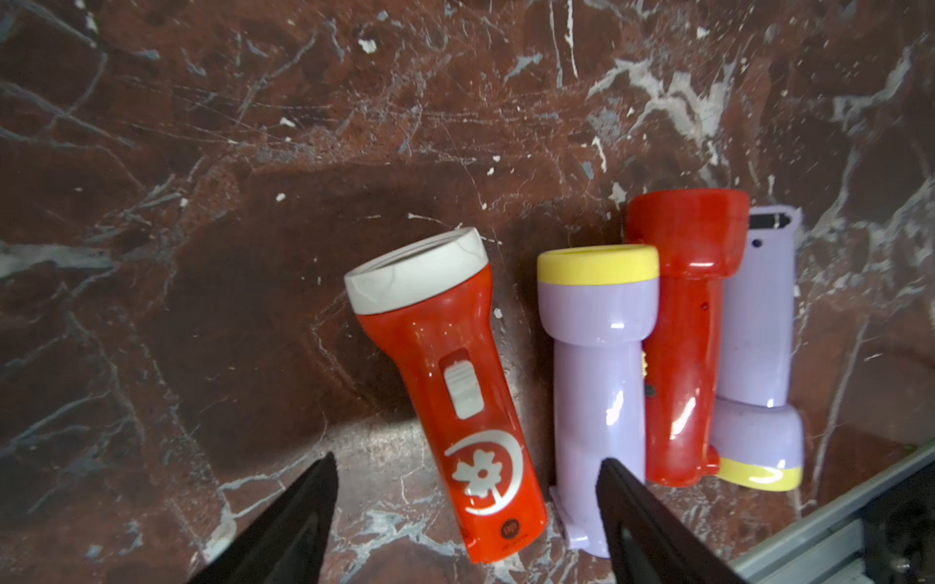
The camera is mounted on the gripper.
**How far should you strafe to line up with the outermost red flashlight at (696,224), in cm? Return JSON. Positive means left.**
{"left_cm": -9}

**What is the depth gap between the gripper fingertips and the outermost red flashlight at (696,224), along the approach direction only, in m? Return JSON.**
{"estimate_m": 0.06}

